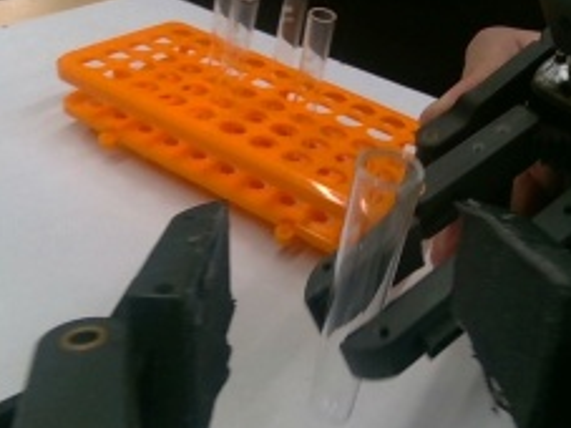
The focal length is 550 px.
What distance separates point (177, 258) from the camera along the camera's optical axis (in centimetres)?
8.6

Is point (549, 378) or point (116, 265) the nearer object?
point (549, 378)

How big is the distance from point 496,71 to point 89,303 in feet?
0.677

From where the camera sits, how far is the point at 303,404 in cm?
24.1

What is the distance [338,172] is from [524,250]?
0.752 ft

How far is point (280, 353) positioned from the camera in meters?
0.261

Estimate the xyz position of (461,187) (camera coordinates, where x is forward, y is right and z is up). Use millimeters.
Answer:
(167, 54, 8)

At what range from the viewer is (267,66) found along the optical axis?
401 mm

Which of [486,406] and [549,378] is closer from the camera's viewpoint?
[549,378]

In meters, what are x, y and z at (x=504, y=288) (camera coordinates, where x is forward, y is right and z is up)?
(0.083, 0.034, -0.012)

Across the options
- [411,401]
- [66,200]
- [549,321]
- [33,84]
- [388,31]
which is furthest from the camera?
[388,31]

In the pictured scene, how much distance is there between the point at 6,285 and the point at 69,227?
0.050m

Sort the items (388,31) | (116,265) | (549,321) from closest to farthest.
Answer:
(549,321) → (116,265) → (388,31)

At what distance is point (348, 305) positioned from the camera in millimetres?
142

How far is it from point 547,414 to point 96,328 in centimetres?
6.3

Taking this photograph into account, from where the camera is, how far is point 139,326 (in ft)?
0.247

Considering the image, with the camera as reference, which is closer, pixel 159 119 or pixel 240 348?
pixel 240 348

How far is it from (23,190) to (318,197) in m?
0.174

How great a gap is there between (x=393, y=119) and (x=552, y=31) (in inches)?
8.33

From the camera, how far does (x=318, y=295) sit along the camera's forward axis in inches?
6.18

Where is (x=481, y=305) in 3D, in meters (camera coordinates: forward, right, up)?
(0.091, 0.033, -0.015)

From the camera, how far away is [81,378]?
64 mm

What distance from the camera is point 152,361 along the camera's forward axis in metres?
0.076
